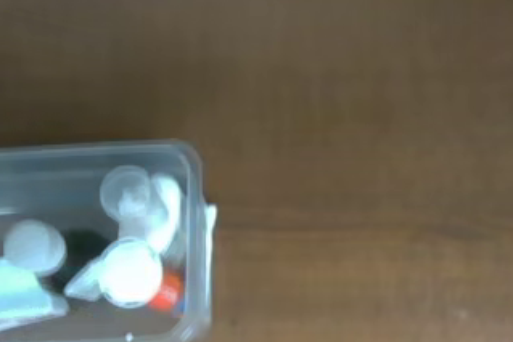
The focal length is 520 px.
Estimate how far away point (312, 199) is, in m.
0.435
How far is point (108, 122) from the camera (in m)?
0.467
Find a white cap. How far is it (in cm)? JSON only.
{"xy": [32, 244], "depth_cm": 31.1}
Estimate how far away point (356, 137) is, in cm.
45.1
